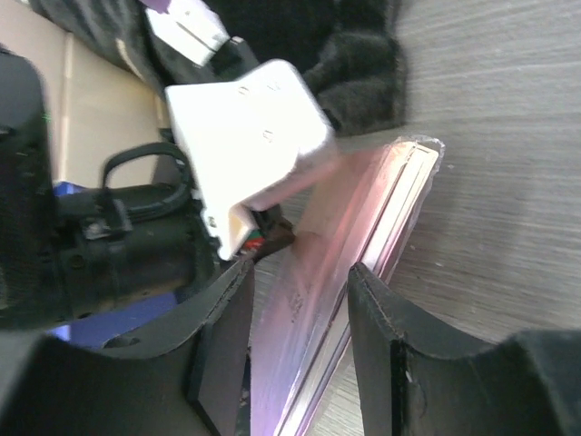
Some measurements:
Work out how far the spot at x=211, y=152 is from the camera's viewpoint. Answer in a sentence.
Its depth is about 14.1 centimeters.
what depth is the spot at x=506, y=121 at
Tell me briefly.
About 23.3 centimeters.
Is the distance from the camera to the spot at x=444, y=128 greater than the distance to the spot at x=118, y=416?
yes
